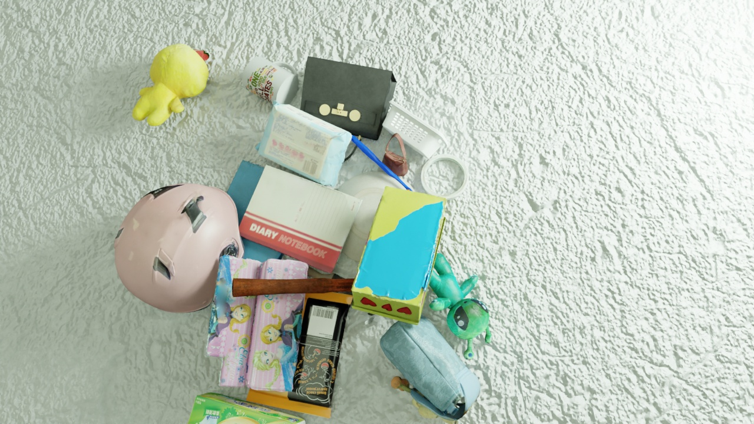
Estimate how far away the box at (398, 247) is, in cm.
93.3
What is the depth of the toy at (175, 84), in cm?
114.2
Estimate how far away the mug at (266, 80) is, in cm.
113.0
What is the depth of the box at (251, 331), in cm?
95.5
